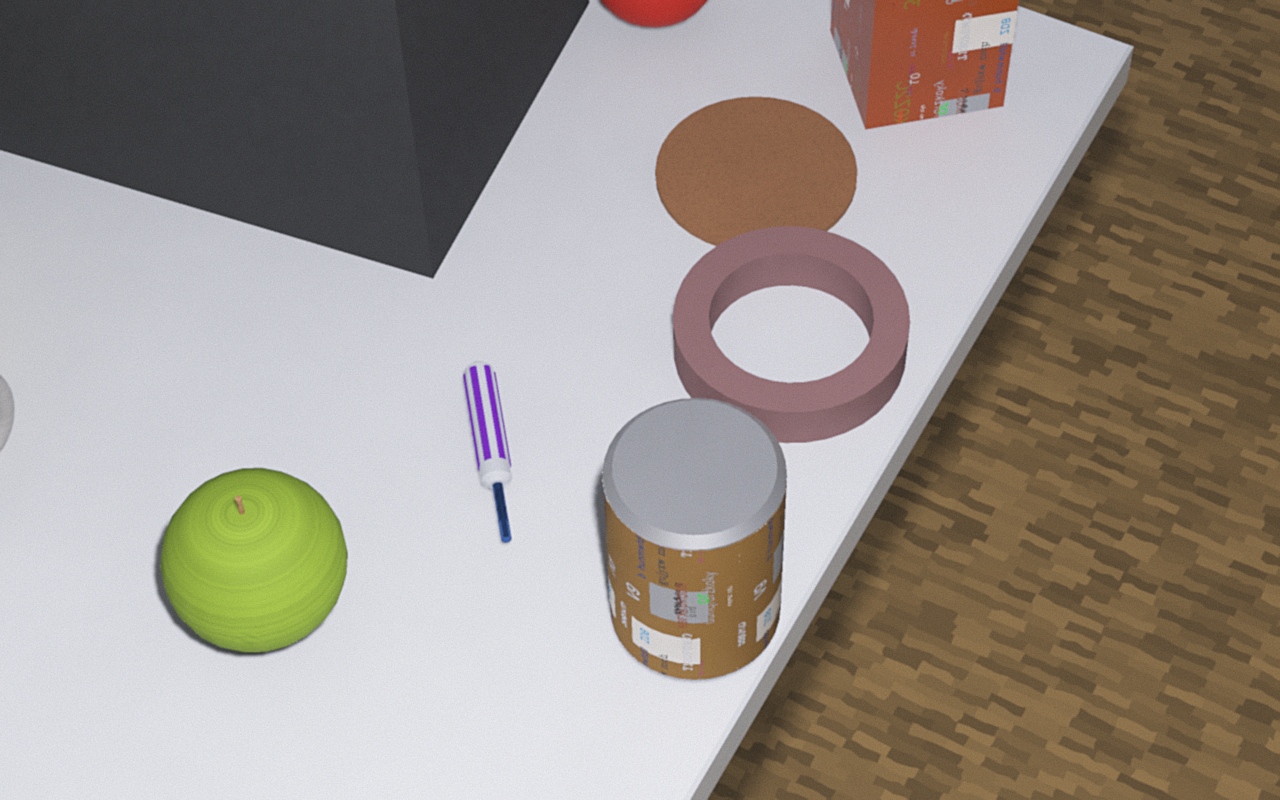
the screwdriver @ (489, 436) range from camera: 1118 mm
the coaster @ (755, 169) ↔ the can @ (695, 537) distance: 307 mm
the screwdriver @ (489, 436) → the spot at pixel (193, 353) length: 156 mm
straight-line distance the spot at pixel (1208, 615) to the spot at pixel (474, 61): 1170 mm
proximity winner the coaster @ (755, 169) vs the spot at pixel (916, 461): The coaster @ (755, 169)
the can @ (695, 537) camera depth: 970 mm
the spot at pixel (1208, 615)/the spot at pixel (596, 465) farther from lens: The spot at pixel (1208, 615)
